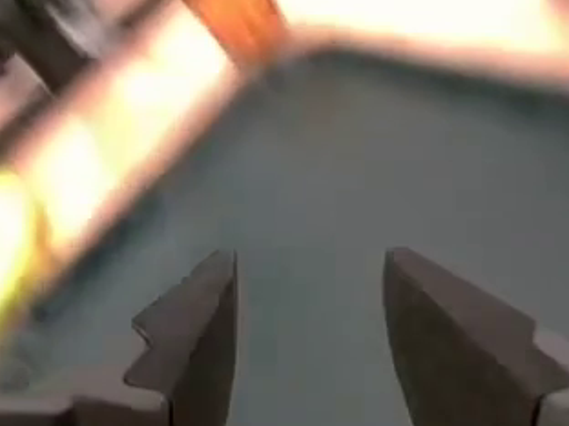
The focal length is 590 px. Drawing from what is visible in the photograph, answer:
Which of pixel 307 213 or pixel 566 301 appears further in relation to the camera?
pixel 307 213

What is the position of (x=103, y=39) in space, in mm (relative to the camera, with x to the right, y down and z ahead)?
(-216, -207, 673)

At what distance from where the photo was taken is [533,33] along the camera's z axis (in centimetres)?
37.7

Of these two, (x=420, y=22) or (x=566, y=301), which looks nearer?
(x=566, y=301)

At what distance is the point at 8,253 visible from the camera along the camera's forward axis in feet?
1.52

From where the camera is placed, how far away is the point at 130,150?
0.50m

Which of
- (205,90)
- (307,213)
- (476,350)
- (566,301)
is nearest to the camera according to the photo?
(476,350)

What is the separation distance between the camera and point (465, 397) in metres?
0.08

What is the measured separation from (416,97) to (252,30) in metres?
0.18

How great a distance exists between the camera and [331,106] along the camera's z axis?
41.9 centimetres

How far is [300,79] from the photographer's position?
45.6cm

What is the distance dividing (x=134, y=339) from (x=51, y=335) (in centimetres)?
36.0

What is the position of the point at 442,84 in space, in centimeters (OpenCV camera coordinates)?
(10.1, -8.4, 38.1)

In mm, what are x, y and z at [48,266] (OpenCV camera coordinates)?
(-183, 41, 446)

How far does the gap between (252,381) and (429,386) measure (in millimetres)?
234

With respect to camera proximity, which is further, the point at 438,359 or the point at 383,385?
the point at 383,385

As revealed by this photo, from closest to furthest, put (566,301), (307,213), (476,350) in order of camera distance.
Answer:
1. (476,350)
2. (566,301)
3. (307,213)

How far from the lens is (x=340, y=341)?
0.30 meters

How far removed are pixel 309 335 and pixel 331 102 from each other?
0.18 meters

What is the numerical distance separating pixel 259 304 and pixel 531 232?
0.15 meters

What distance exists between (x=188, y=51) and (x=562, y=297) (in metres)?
0.42

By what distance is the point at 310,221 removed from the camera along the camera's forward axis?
0.36 metres

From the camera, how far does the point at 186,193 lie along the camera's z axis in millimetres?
427
